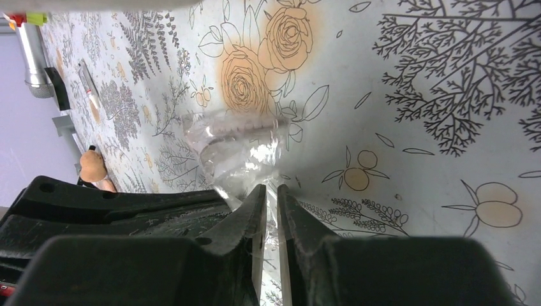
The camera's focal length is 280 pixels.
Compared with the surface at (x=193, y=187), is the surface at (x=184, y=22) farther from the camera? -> no
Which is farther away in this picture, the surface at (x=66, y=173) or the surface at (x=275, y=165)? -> surface at (x=66, y=173)
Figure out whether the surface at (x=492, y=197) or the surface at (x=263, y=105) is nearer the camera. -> surface at (x=492, y=197)
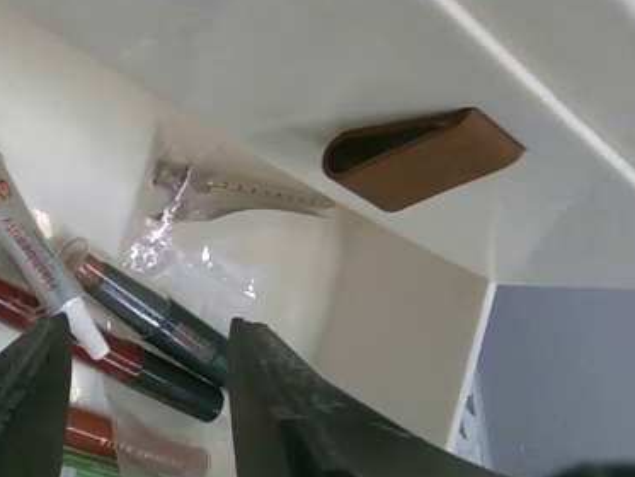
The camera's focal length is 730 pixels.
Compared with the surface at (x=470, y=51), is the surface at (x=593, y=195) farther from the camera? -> yes
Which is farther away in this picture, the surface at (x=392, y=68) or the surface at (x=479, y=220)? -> surface at (x=479, y=220)
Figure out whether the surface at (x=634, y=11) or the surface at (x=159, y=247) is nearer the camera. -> surface at (x=634, y=11)
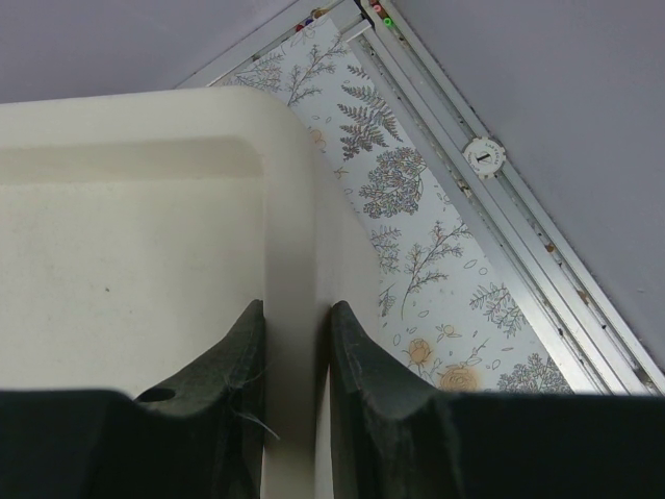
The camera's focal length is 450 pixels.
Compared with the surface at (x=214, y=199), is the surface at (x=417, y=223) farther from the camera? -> yes
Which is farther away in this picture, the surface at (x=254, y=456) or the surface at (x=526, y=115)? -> surface at (x=526, y=115)
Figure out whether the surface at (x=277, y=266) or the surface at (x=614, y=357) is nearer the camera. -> surface at (x=277, y=266)
